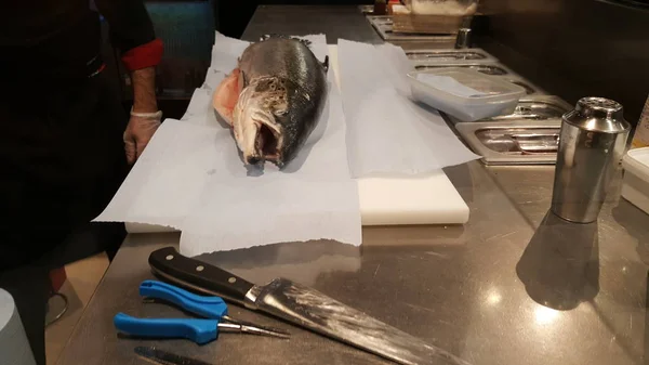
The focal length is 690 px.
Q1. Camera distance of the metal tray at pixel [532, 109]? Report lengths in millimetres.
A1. 1368 mm

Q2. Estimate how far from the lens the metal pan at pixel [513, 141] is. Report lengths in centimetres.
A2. 121.5 cm

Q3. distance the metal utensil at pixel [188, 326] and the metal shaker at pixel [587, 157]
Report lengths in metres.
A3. 0.573 m

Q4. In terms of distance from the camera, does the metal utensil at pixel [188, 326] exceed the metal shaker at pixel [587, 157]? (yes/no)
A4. No

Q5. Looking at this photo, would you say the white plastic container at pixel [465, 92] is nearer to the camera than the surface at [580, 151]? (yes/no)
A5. No

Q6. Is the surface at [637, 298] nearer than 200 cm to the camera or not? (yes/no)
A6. Yes

